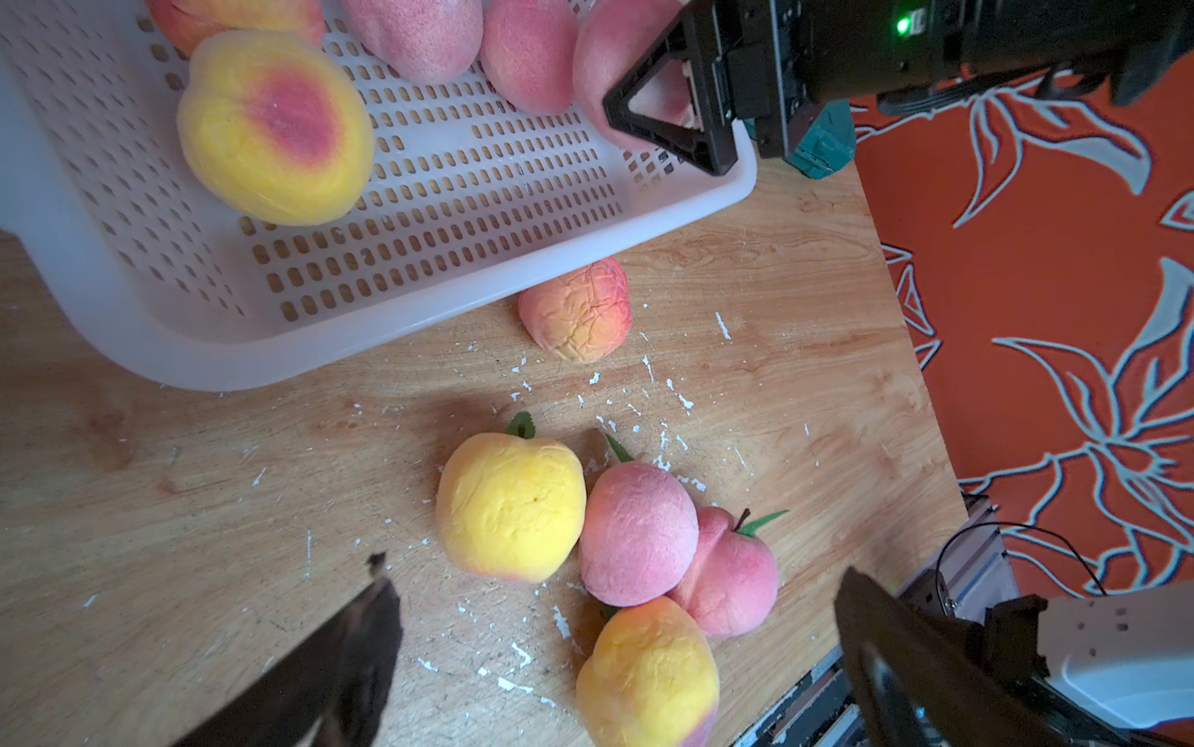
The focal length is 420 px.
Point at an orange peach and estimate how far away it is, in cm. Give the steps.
Position in the image: (574, 312)
Edges: (531, 336), (628, 298)
Apparent size = √((628 − 531)² + (336 − 298)²) = 104 px
True size ≈ 6.5 cm
Depth = focal length × true size / apparent size = 420 × 6.5 / 104 = 26.2 cm
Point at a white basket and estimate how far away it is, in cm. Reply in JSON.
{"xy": [466, 193], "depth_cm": 29.1}
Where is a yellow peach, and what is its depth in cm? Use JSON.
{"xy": [275, 131], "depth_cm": 17.6}
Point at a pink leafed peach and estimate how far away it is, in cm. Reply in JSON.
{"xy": [528, 45], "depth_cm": 27.6}
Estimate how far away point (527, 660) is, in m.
0.25
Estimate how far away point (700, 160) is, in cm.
20.5
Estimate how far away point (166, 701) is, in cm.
17.7
